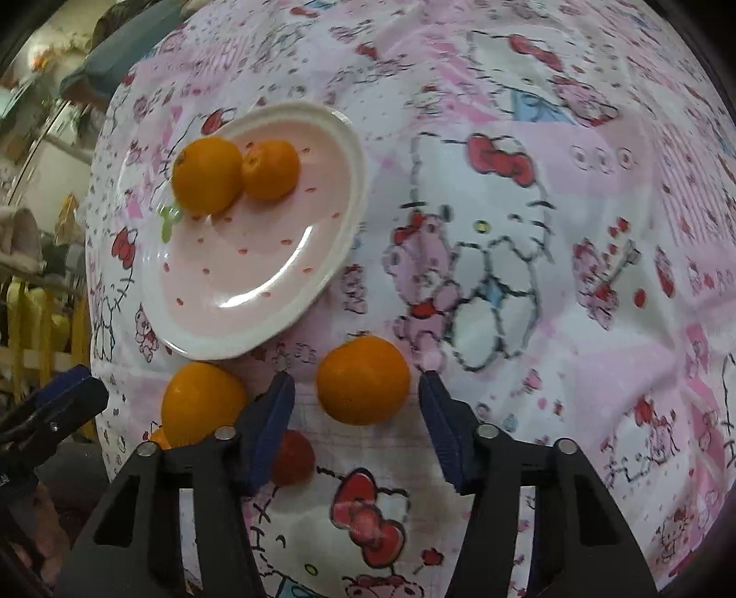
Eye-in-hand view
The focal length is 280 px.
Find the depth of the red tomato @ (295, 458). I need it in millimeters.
131 millimeters.

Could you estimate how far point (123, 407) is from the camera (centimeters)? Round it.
18 centimeters.

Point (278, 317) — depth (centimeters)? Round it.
14 centimeters.

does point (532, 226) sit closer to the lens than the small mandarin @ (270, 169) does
Yep.

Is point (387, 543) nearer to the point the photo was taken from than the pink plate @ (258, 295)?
Yep.

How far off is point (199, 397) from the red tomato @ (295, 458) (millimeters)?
60 millimeters.

